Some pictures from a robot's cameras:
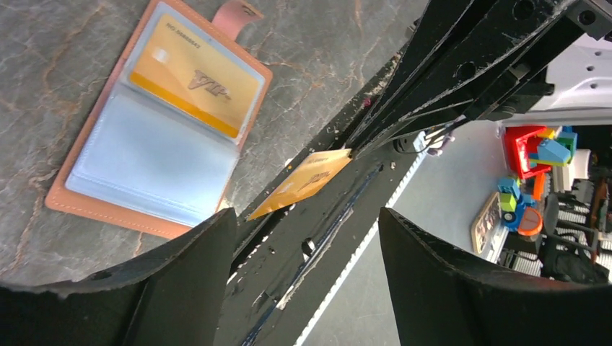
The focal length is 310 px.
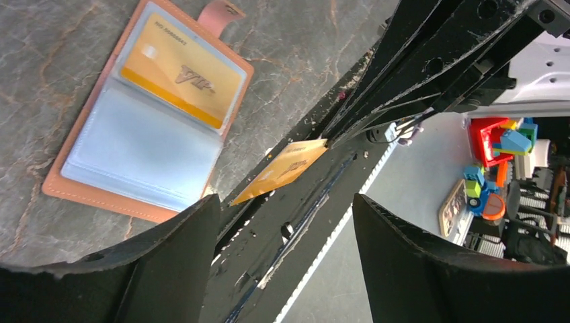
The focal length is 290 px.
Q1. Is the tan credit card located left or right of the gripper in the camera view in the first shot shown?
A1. Left

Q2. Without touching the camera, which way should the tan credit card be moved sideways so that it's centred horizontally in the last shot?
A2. Right

